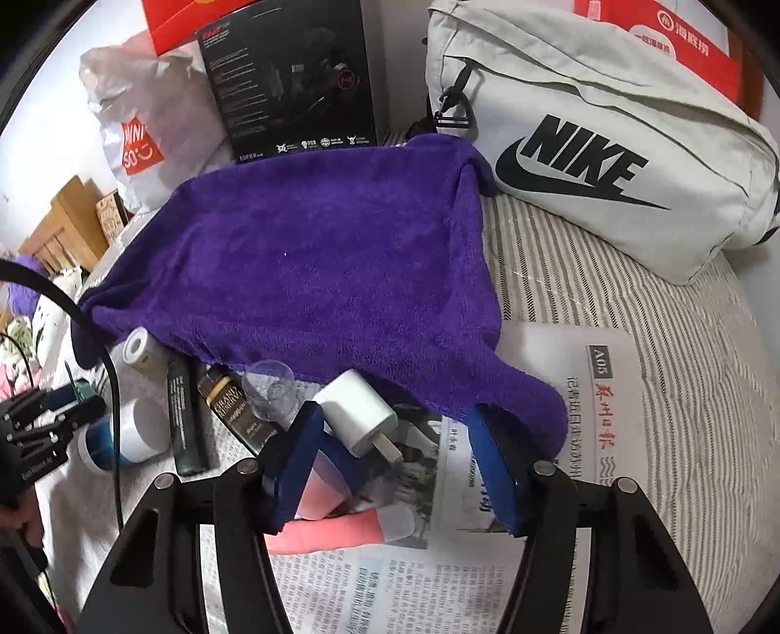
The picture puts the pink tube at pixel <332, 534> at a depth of 102mm.
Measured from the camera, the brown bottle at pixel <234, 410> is 139mm away.
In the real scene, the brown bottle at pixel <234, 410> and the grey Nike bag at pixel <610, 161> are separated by 286mm, point to point.
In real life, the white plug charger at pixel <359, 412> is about 44mm long.
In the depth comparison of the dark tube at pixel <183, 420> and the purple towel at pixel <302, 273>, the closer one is the dark tube.
